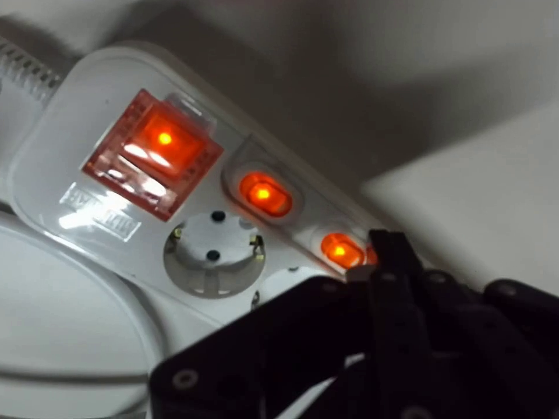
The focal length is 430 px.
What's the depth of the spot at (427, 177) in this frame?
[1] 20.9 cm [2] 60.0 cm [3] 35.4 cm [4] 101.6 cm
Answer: 1
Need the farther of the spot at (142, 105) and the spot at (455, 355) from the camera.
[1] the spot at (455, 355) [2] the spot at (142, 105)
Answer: 2
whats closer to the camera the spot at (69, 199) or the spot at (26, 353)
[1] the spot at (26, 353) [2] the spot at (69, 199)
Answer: 2
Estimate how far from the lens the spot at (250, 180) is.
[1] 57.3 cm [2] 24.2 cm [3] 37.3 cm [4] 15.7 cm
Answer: 4
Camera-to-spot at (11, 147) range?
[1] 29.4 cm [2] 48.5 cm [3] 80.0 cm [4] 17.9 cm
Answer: 4
